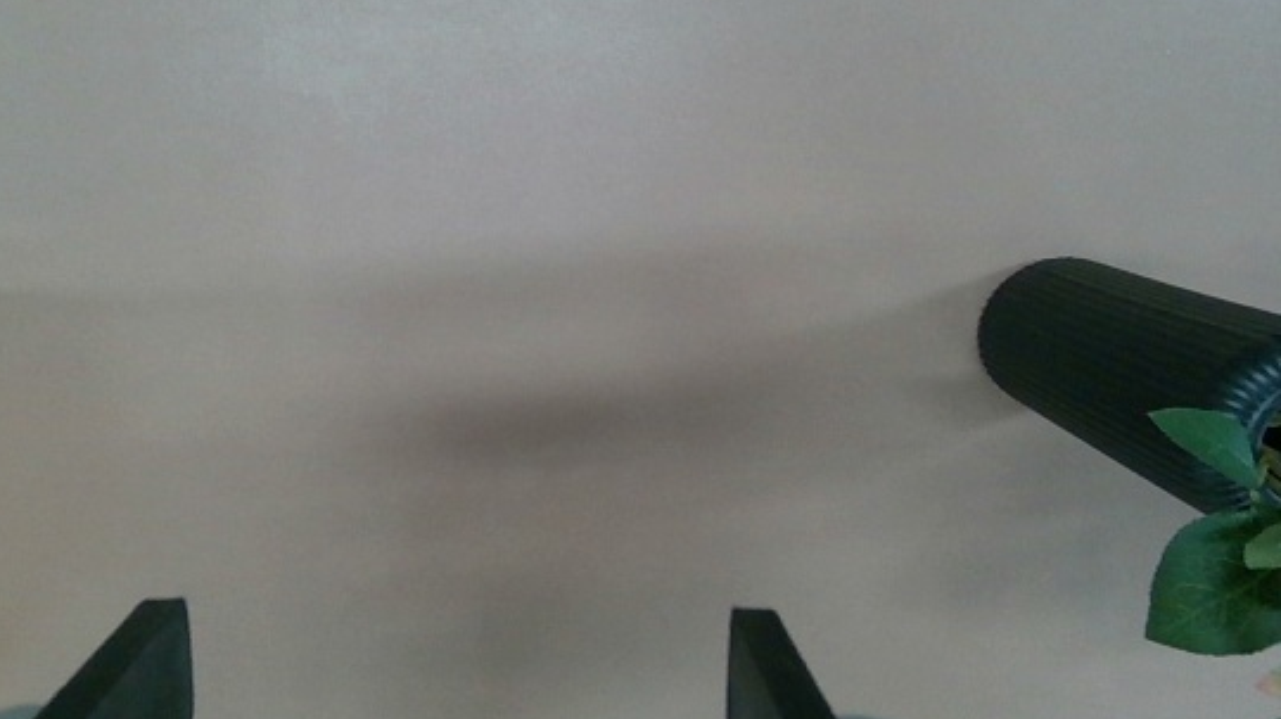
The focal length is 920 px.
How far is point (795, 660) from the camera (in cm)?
13.2
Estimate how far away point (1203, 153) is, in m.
0.538
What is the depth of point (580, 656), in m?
0.599
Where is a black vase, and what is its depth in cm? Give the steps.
Pixel: (1094, 345)
Edges: (1100, 451), (1157, 283)
Span in the image = √((1157 - 1100)² + (451 - 283)²) = 177 px
Real span ≈ 9.2 cm
Distance = focal length × real span / span in the image = 920 × 9.2 / 177 = 47.8 cm
